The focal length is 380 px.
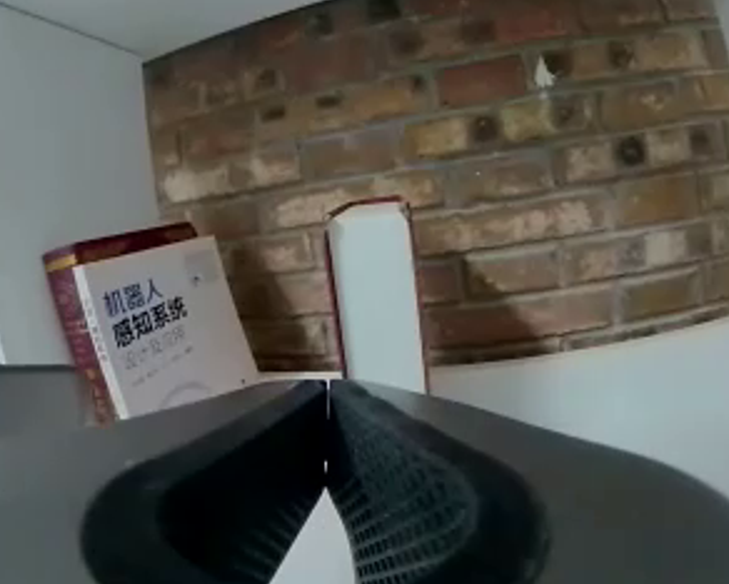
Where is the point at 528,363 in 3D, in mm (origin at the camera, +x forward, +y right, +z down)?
(444, 192, 88)

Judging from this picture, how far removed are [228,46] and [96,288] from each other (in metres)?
0.382

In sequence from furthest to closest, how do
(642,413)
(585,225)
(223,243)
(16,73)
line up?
(223,243) > (585,225) > (642,413) > (16,73)

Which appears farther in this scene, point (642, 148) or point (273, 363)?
point (273, 363)

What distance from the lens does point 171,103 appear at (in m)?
0.468

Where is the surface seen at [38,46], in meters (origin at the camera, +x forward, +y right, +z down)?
(0.233, -0.313, -0.220)

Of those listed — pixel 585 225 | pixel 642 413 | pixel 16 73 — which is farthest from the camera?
pixel 585 225

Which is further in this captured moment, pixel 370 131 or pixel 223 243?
pixel 223 243

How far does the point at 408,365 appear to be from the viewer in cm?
23.5

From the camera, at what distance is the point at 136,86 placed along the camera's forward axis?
372 millimetres

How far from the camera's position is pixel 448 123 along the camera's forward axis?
0.415 meters

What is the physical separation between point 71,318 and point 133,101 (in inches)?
10.99

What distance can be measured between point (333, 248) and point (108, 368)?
0.681ft

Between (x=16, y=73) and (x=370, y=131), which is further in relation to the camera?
(x=370, y=131)

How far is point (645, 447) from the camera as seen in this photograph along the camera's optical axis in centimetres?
33.1

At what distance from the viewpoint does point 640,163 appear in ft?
1.271

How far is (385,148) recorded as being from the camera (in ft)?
1.431

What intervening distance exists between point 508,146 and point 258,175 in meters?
0.322

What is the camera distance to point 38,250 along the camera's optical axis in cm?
26.5

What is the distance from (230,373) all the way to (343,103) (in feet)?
1.144

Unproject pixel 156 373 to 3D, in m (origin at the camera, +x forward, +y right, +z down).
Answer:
(0.310, -0.181, 0.078)

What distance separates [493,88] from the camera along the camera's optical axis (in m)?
0.393

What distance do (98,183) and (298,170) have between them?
0.242 m
